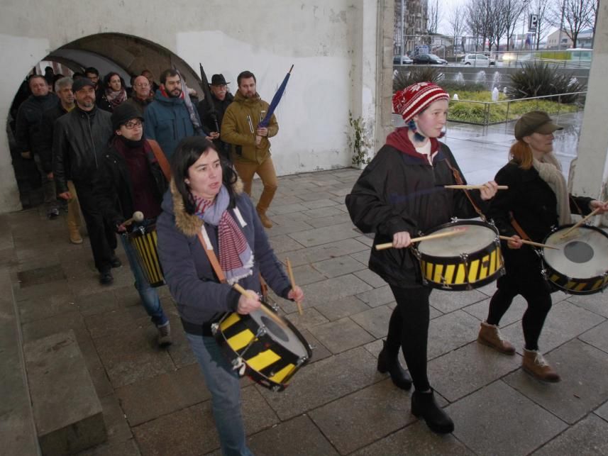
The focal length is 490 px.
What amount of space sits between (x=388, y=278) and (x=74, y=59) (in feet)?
46.8

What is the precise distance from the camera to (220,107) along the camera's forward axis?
677 cm

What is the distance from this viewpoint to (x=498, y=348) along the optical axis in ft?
12.0

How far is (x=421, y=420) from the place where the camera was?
302 centimetres

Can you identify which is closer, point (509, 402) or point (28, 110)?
point (509, 402)

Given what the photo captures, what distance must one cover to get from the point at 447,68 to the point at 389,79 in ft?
75.3

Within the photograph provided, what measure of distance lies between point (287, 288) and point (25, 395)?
1652 millimetres

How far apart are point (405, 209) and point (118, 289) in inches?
134

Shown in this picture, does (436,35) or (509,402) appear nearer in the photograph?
(509,402)

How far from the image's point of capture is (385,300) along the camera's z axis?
15.0 ft

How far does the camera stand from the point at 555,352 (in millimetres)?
3659

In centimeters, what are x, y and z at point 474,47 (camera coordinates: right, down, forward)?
(2007, -2124, 5709)

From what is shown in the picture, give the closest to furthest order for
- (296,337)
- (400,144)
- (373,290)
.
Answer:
(296,337) → (400,144) → (373,290)

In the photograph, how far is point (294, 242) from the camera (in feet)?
19.9

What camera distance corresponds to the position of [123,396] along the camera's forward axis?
3348mm

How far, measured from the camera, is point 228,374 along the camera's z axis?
2.34m

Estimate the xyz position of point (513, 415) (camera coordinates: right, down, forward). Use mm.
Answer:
(1305, 1167, 3029)

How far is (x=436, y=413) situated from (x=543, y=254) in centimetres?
122

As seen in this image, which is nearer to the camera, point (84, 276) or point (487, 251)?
point (487, 251)

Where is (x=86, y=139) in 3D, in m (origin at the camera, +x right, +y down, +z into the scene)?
(-2.18, -0.89, 4.93)

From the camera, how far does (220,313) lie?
2282 mm

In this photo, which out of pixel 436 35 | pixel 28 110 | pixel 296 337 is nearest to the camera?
pixel 296 337

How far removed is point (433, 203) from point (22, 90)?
9.41 metres
